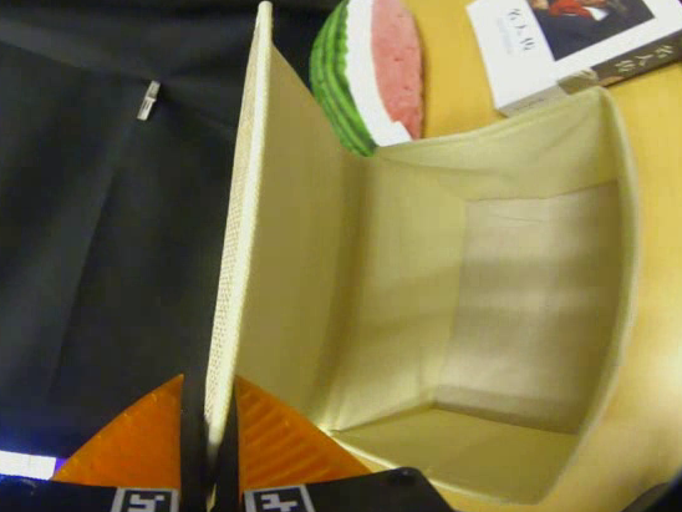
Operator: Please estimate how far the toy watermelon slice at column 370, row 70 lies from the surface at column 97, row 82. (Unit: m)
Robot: 0.788
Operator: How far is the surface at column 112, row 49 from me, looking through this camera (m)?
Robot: 0.777
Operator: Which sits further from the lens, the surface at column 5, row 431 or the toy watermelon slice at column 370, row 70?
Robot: surface at column 5, row 431
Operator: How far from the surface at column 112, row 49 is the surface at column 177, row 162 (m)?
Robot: 0.392
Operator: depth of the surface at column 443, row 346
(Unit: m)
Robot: 0.411
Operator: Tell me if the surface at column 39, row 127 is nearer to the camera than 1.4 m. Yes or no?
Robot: yes
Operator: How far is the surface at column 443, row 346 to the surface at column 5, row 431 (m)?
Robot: 0.988
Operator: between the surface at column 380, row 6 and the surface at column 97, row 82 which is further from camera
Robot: surface at column 97, row 82
